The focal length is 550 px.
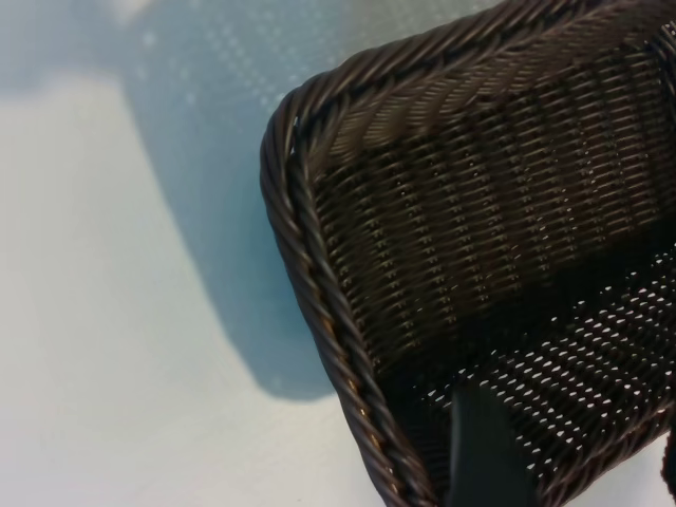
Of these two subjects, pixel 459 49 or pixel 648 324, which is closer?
pixel 459 49

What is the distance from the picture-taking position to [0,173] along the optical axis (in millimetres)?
251

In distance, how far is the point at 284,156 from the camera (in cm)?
20.3

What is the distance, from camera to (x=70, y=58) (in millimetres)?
253

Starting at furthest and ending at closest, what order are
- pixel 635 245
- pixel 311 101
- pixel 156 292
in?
pixel 635 245 > pixel 156 292 > pixel 311 101

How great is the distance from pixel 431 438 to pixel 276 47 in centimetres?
22.1

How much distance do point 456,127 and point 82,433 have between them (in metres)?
0.27

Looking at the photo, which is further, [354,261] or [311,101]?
[354,261]

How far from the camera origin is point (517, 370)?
326 mm

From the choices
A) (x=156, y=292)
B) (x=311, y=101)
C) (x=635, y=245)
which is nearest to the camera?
(x=311, y=101)

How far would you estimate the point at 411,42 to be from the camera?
21.6 cm

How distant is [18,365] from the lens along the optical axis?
268 mm

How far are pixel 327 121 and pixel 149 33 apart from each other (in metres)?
0.12

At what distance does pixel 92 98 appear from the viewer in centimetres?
26.0

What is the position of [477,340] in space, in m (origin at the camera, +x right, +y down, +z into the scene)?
(0.083, 0.063, 0.342)

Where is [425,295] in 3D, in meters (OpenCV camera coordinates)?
(0.048, 0.033, 0.329)

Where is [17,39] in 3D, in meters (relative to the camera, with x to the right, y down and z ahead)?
(-0.145, -0.089, 0.244)

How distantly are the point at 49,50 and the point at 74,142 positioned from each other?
42 mm

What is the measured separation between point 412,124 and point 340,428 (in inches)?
7.61

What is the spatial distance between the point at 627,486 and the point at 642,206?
9.84 inches

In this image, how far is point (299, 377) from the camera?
330mm

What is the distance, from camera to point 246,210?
0.981 feet

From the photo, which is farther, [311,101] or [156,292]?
[156,292]
